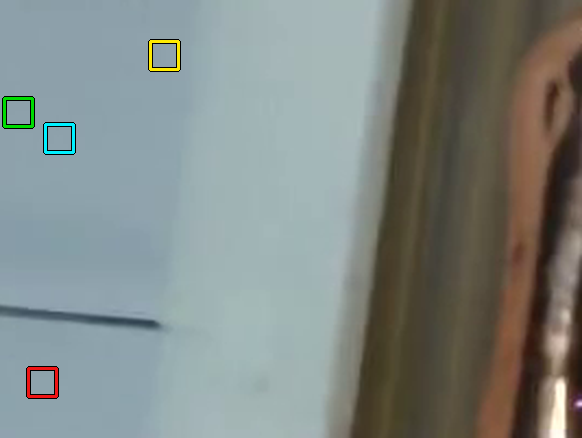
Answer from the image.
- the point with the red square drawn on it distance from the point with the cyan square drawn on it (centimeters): 7.8
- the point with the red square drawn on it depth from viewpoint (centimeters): 41.4
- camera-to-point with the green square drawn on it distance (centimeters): 38.7
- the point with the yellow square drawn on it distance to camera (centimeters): 41.2
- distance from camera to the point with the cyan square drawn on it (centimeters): 39.5
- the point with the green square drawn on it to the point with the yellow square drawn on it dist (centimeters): 5.1
